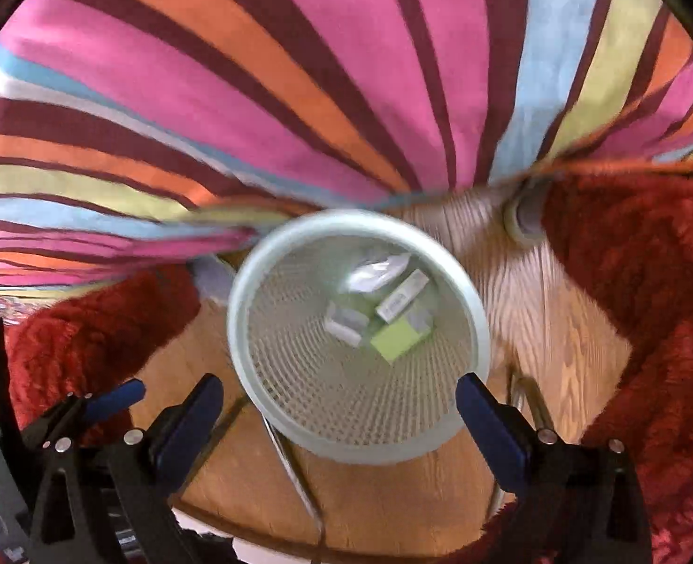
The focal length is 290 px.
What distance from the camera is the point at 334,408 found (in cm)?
33.2

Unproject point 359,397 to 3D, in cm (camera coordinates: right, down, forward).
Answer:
(1.7, 15.0, 35.5)

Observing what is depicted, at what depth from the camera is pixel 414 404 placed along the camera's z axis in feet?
0.989

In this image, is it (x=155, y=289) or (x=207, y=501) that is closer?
(x=155, y=289)

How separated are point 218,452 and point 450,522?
0.677m

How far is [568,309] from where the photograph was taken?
1.211ft

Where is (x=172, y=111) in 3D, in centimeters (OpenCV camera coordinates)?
(-6.5, -6.5, 8.0)

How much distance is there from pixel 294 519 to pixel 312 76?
99.4cm

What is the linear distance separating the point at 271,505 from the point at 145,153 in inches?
37.27

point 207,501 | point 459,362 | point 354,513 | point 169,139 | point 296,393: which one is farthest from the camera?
point 207,501

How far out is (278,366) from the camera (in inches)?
12.90

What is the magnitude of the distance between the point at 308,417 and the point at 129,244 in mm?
264

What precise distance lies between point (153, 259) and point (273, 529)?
98.8cm

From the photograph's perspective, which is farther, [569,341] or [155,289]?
[569,341]

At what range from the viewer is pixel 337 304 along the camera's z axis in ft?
1.424

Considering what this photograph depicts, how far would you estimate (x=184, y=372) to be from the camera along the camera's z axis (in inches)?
25.54

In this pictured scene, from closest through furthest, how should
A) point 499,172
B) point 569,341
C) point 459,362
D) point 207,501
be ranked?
point 499,172
point 459,362
point 569,341
point 207,501

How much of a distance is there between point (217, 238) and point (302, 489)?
2.073ft

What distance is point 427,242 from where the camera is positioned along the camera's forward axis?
20.8 cm

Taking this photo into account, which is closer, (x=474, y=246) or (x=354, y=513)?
(x=474, y=246)

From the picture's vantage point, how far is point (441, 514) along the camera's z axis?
50.2 centimetres

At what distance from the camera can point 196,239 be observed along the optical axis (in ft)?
0.885

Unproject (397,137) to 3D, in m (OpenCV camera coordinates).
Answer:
(0.027, -0.076, 0.135)
